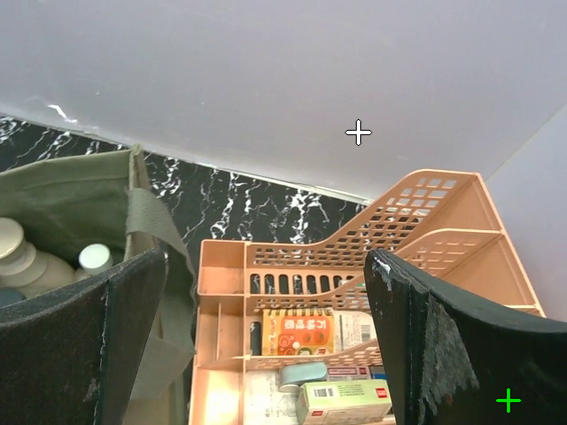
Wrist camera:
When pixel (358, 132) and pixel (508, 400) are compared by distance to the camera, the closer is pixel (508, 400).
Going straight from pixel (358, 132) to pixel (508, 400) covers 58.2 centimeters.
